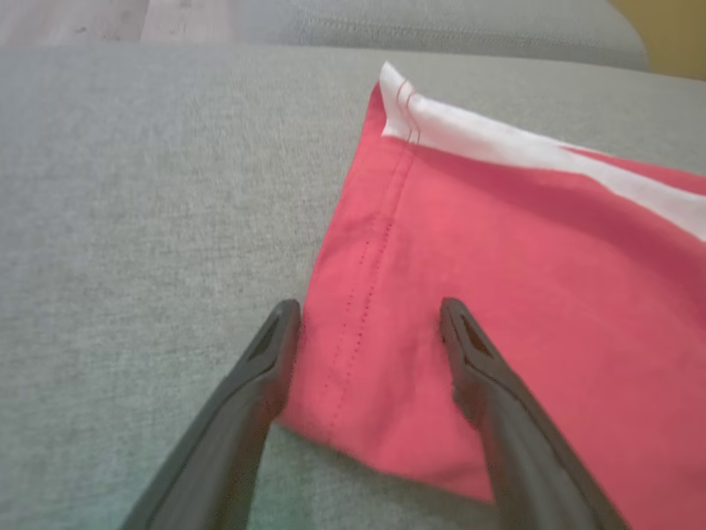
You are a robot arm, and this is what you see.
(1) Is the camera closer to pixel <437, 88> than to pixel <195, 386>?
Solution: nope
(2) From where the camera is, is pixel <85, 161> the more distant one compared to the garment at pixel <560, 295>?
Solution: yep
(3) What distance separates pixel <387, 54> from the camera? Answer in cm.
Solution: approximately 25.6cm
